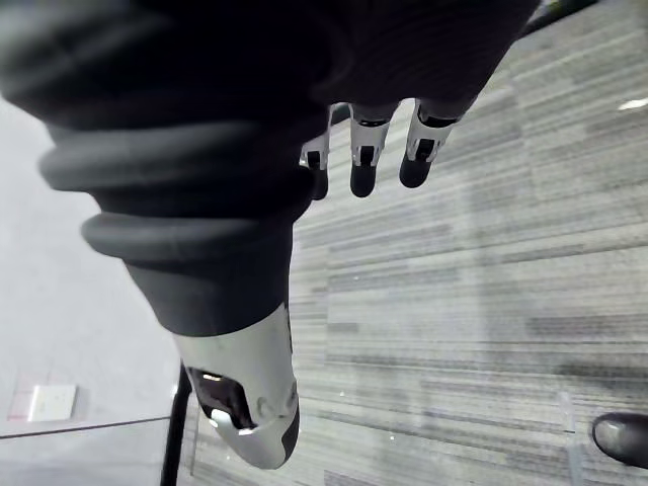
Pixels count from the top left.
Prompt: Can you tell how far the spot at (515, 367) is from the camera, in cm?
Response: 52.3 cm

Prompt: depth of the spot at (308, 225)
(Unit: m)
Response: 0.912 m

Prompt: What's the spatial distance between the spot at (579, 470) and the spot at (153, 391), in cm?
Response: 102.5 cm

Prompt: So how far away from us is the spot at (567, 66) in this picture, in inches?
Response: 23.6 in

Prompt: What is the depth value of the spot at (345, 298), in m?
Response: 0.761 m

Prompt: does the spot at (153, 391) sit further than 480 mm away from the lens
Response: yes

